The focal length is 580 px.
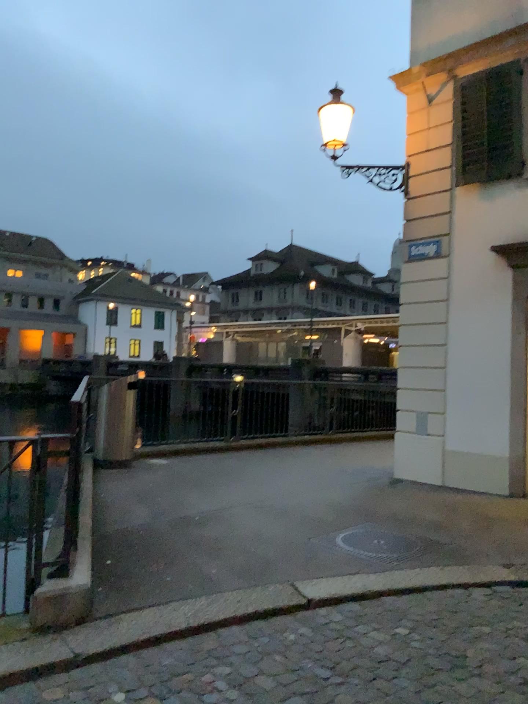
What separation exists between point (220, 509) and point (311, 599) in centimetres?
156

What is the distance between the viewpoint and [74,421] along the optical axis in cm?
337

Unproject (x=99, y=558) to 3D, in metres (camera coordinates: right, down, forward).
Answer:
(-1.13, 1.48, 4.03)

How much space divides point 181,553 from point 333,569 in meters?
1.09

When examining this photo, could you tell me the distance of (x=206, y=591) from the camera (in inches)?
139

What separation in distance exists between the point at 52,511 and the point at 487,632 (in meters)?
2.48

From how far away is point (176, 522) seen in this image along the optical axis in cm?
462

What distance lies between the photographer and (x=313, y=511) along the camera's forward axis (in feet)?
16.3

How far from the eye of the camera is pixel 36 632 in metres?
3.09

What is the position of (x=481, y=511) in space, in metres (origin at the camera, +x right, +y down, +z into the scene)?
(1.84, 1.41, 4.93)

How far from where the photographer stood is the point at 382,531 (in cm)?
467

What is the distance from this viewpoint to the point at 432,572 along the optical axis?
4.01 m

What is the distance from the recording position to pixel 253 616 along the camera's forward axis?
134 inches

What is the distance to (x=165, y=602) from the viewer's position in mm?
3324

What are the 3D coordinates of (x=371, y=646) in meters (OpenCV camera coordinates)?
(0.54, 1.51, 2.93)
